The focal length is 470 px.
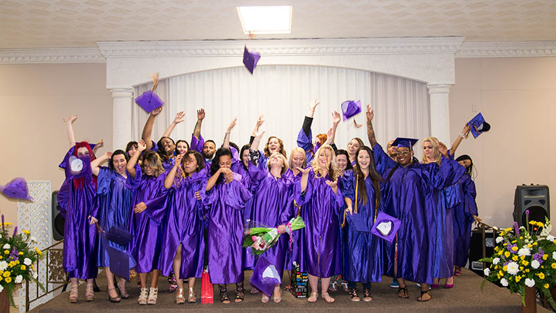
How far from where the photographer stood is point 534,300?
427 centimetres

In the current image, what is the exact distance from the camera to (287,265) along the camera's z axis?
478 cm

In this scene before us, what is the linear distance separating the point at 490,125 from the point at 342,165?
4055 millimetres

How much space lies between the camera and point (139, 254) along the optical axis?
4609 millimetres

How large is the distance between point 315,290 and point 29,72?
6.04 m

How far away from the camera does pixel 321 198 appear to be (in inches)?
180

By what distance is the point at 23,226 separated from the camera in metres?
5.83

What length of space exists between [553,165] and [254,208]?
5462 mm

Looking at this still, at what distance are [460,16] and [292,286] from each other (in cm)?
415

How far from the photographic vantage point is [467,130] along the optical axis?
5609 millimetres

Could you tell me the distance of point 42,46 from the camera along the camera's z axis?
24.5ft

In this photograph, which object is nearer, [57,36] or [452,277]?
[452,277]

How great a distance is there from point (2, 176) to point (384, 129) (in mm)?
6241

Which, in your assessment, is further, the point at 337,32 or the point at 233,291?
the point at 337,32

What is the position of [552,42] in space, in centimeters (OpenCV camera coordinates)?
(438, -182, 748)

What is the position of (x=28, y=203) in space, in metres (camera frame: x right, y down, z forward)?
(-3.11, 0.58, 5.84)

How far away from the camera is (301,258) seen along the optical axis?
4.62 m

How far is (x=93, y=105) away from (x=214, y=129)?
2.03 m

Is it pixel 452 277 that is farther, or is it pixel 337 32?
pixel 337 32

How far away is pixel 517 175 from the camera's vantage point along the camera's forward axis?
7555mm

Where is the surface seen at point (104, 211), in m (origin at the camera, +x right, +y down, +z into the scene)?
(-1.72, 0.55, 4.66)
